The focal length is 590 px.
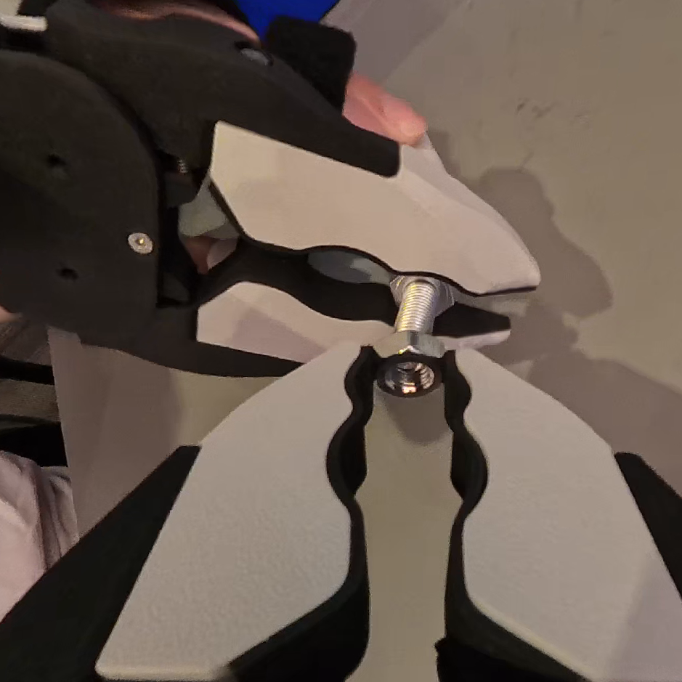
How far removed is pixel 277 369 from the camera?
0.183 m

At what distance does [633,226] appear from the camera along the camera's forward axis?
23.2 centimetres

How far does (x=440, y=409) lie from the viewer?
26.1cm

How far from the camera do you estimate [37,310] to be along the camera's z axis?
0.553 feet

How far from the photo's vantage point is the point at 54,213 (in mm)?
147

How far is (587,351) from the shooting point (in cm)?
22.8

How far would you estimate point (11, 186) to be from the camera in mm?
144

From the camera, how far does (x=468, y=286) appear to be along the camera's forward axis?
155 millimetres
